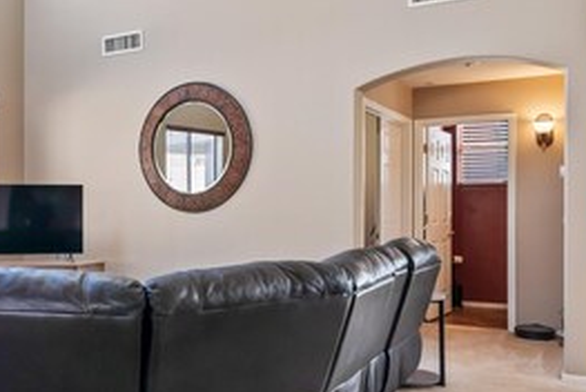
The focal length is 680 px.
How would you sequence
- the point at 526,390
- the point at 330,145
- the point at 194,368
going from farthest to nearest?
the point at 330,145 → the point at 526,390 → the point at 194,368

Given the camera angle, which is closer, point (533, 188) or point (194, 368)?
point (194, 368)

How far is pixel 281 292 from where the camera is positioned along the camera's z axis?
91.2 inches

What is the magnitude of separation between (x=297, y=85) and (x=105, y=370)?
3898mm

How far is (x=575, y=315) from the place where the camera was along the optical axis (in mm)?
4805

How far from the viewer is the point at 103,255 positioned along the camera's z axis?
20.6 feet

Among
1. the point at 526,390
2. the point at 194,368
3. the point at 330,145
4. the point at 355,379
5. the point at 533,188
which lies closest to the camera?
the point at 194,368

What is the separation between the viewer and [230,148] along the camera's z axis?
5.76 meters

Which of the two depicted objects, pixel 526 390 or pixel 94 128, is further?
pixel 94 128

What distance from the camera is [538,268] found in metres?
6.69

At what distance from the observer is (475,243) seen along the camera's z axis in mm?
8145

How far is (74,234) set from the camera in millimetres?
5737

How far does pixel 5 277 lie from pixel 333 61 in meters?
3.90

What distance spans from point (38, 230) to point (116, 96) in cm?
151

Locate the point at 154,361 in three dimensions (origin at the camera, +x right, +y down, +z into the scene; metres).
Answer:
(-0.43, 0.51, 2.03)

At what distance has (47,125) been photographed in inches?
261

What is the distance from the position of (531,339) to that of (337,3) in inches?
132

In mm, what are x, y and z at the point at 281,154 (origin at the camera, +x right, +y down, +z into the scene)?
(-119, -336, 5604)

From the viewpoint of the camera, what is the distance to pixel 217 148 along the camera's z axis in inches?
230

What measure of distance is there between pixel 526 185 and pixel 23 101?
16.6 feet

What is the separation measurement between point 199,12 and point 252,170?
4.95 feet

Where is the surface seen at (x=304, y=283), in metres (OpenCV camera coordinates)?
(0.03, 0.31, 2.41)
